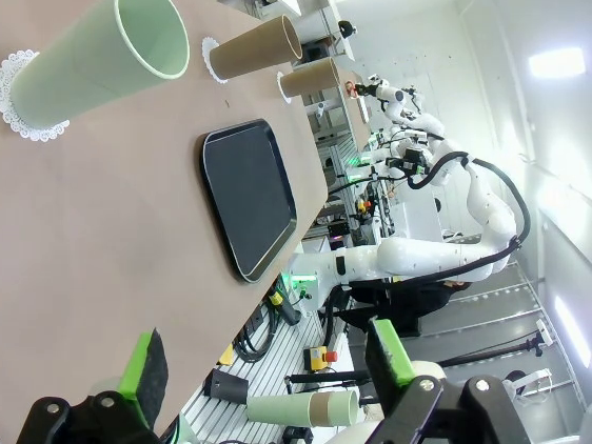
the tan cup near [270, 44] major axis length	7 inches
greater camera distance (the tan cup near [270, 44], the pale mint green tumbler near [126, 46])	the tan cup
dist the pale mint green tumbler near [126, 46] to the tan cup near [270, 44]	17 inches
